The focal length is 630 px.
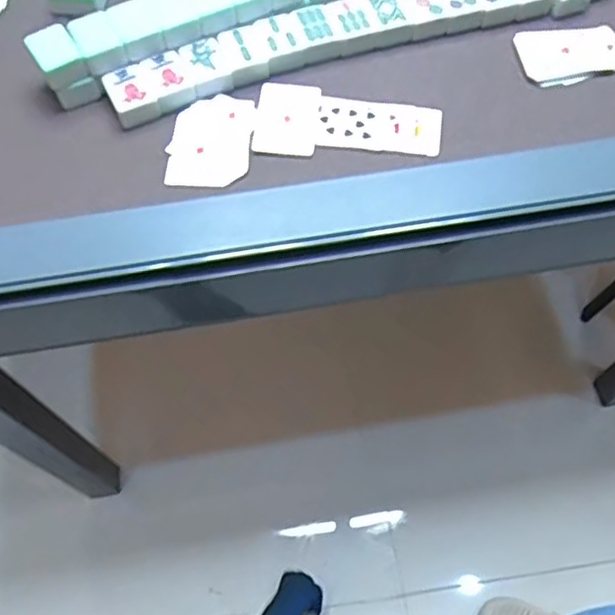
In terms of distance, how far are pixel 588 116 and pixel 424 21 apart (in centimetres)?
19.5

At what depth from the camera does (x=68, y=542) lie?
1191mm

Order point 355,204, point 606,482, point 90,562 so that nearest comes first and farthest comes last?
point 355,204 < point 90,562 < point 606,482

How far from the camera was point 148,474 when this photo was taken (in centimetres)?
121.4

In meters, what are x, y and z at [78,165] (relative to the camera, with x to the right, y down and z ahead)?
(-0.220, -0.137, 0.610)

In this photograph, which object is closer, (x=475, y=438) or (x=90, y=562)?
(x=90, y=562)

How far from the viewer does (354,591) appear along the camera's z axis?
111.6 centimetres

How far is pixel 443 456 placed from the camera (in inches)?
52.07

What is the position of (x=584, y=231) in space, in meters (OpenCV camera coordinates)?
(0.265, -0.072, 0.607)

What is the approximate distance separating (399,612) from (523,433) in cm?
45.1

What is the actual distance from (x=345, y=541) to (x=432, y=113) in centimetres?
82.8

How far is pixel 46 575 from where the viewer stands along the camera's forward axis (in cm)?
117.4

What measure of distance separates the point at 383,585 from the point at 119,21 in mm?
978

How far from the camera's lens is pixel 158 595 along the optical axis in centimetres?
114.3

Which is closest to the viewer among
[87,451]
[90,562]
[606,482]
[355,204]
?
[355,204]

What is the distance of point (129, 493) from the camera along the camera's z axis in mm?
1203

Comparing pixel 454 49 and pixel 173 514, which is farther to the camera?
pixel 173 514

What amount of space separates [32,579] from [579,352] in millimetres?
1235

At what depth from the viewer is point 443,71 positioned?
2.132ft

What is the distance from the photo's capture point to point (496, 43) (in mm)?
665

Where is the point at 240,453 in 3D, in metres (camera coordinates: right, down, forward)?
(-0.133, 0.289, 1.259)

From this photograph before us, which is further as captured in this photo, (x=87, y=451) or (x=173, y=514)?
(x=173, y=514)

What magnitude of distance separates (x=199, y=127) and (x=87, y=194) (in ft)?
0.409
